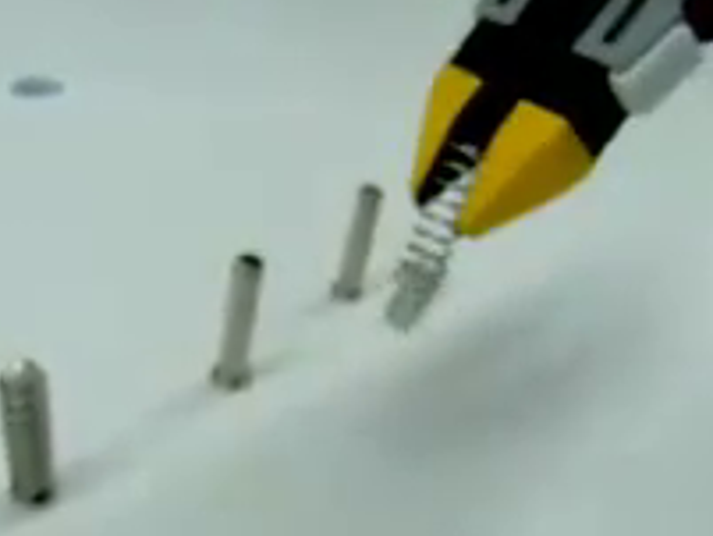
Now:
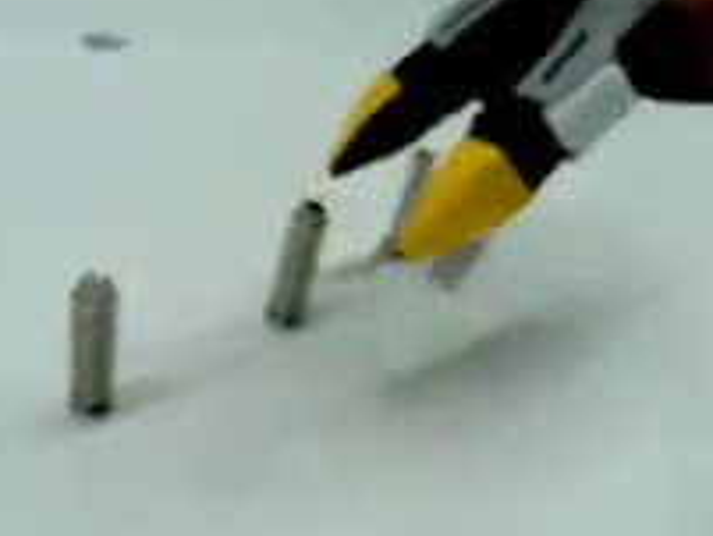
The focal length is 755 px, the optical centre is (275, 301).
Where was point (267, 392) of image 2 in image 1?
[218, 457]
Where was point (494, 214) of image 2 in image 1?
moved
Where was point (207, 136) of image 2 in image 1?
[145, 182]
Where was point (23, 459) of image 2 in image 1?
out of view
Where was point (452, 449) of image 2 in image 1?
[418, 504]
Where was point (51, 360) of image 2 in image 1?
out of view
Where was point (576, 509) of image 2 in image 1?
out of view
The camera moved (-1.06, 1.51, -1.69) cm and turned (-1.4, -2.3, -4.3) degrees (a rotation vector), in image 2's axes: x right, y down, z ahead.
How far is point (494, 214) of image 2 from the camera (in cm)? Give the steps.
Same point in image 1: it moved, so can't triangulate
Depth ≈ 25.5 cm
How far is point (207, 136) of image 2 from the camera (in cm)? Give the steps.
Same point in image 1: (145, 182)
Lens distortion: small
Without the rotation = (145, 182) rotated by (1.4, 2.3, 4.3) degrees = (185, 156)
Disparity in x = 185 − 207 = -22 px
Pixels from centre = 185 − 275 = -90 px
Depth = (focal length × move right − pixels from centre × move ahead) ÷ disparity = (755 × (-1.06) − (-90) × (-1.69)) ÷ (-22) = (-800.3 − 152.1) ÷ (-22) = -952.4 ÷ (-22) = 43.3 cm
